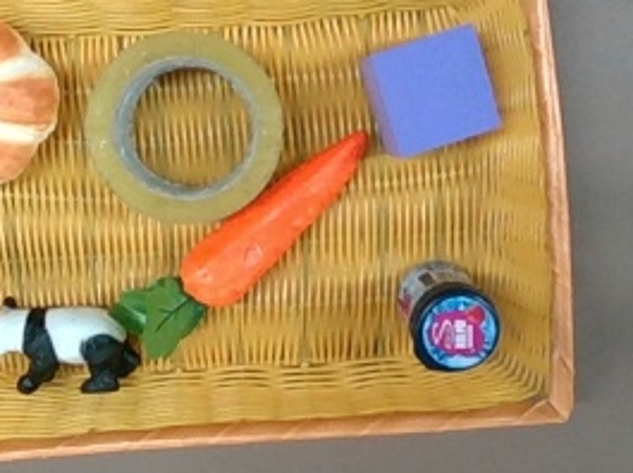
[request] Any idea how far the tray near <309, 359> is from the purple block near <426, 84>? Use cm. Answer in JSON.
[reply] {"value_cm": 19.3}
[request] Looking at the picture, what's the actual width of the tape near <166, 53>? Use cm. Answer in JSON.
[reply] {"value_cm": 11.0}
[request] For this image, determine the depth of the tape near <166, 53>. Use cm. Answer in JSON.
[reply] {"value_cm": 52.5}
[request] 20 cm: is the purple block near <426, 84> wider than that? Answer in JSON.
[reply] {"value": false}
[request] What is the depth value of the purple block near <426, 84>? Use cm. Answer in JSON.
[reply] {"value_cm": 51.8}
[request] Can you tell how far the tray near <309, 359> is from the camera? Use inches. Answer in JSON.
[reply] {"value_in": 23.4}
